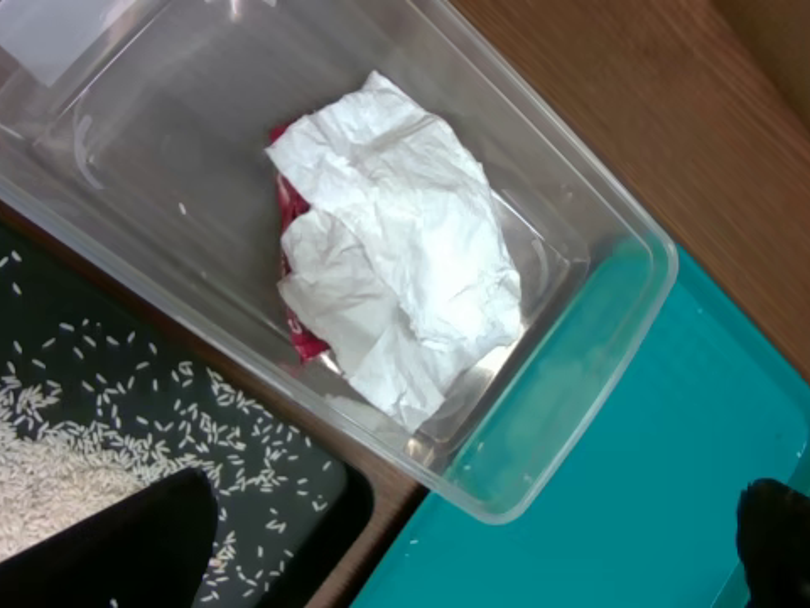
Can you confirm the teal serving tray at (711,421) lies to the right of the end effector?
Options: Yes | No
Yes
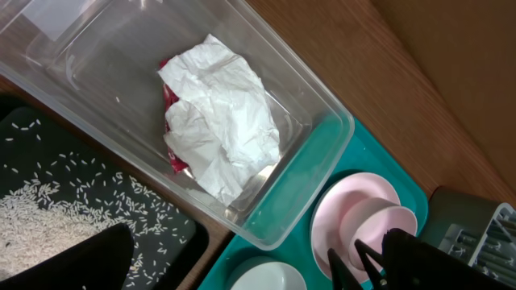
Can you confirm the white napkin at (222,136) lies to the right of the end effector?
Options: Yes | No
No
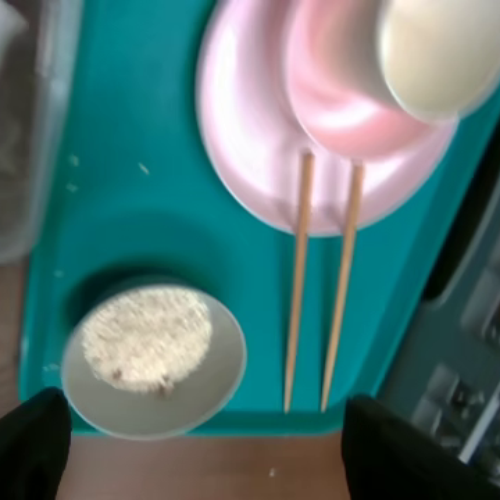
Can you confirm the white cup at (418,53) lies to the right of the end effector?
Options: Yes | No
Yes
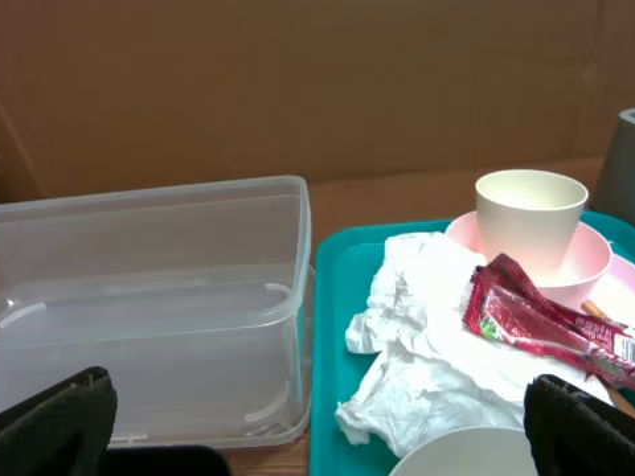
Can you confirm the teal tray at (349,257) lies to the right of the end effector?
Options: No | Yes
Yes
